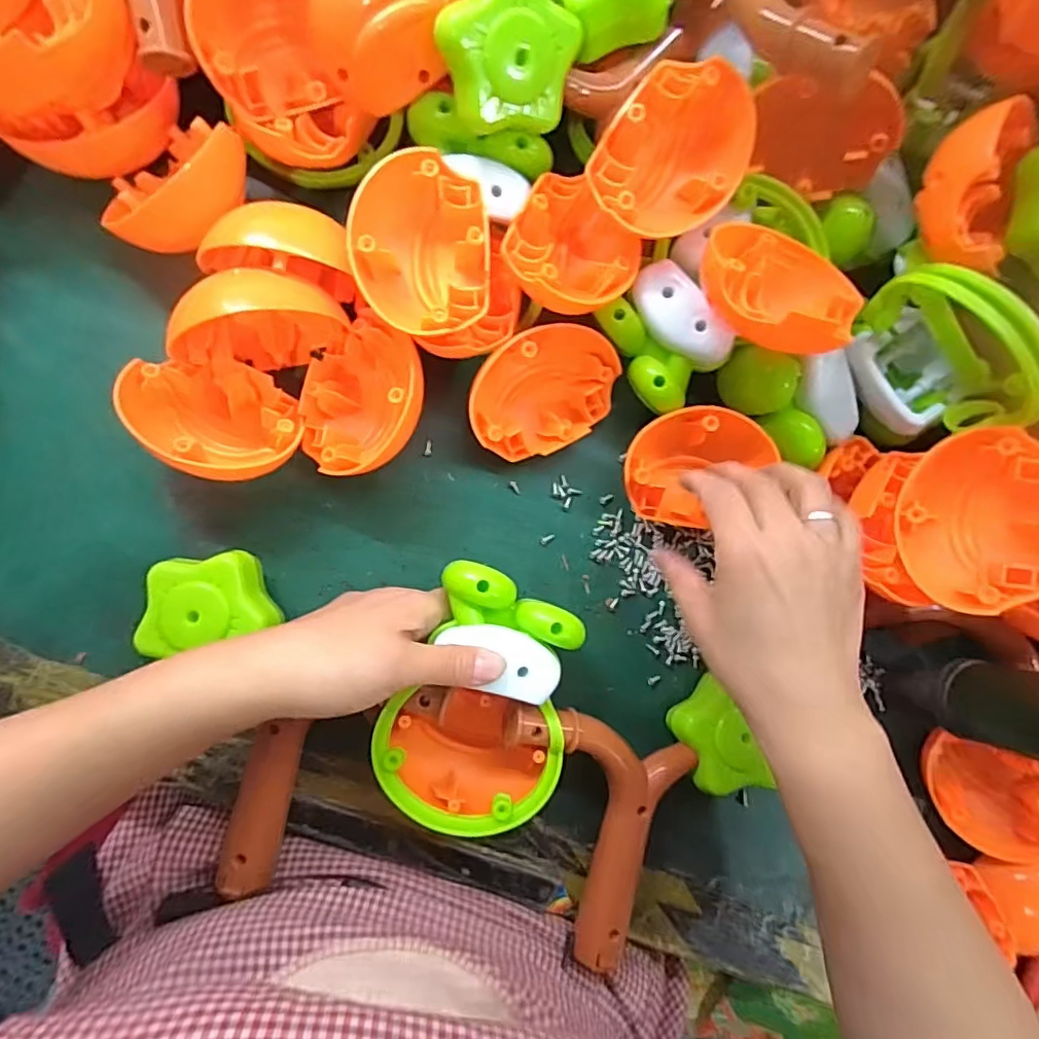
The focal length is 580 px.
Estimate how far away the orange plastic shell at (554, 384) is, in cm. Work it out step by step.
Edges: (469, 393), (612, 392)
True span ≈ 8.5 cm
Span in pixels = √((612 - 469)² + (393 - 392)²) = 143 px
Distance = focal length · true span / span in pixels = 580 · 8.5 / 143 = 34.5 cm
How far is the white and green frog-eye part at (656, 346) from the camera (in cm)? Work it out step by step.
Edges: (641, 269), (716, 370)
True span ≈ 7.2 cm
Span in pixels = √((716 - 641)² + (370 - 269)²) = 126 px
Distance = focal length · true span / span in pixels = 580 · 7.2 / 126 = 33.1 cm
